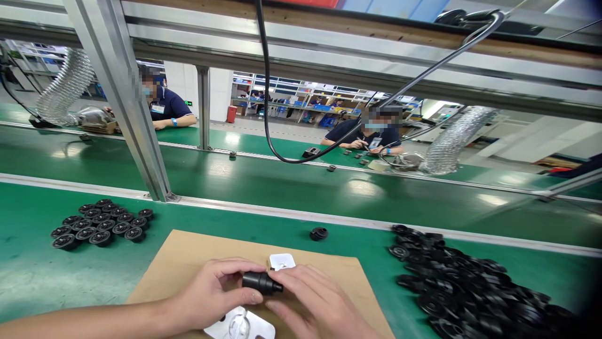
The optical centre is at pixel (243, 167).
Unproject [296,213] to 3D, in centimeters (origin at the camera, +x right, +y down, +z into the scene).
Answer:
(16.9, 19.5, 46.2)

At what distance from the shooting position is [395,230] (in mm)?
455

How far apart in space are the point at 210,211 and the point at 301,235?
0.267 m

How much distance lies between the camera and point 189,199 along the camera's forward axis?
18.43 inches

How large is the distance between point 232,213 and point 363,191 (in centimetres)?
64.3

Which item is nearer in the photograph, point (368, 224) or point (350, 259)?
point (350, 259)

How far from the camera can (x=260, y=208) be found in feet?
1.516

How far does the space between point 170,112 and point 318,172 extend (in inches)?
45.47

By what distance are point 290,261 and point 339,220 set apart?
26.0 cm

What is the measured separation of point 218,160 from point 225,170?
0.401 ft

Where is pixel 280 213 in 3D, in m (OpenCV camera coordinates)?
(0.116, 0.190, 0.452)

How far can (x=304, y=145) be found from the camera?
1.129m

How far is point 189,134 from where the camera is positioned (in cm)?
116.3

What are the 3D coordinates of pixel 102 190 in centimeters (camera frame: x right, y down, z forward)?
(-43.9, 9.9, 45.5)

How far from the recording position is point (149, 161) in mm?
328

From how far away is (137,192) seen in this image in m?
0.462

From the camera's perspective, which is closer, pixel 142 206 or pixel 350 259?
pixel 350 259

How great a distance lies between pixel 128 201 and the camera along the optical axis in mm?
444

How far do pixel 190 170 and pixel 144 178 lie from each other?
267mm

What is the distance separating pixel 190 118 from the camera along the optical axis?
100.8 centimetres
